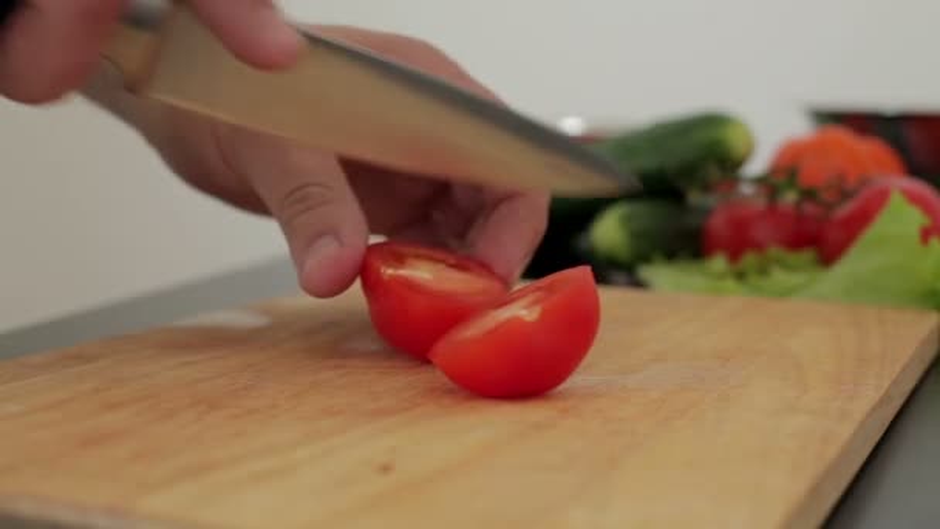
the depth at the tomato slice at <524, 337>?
679 millimetres
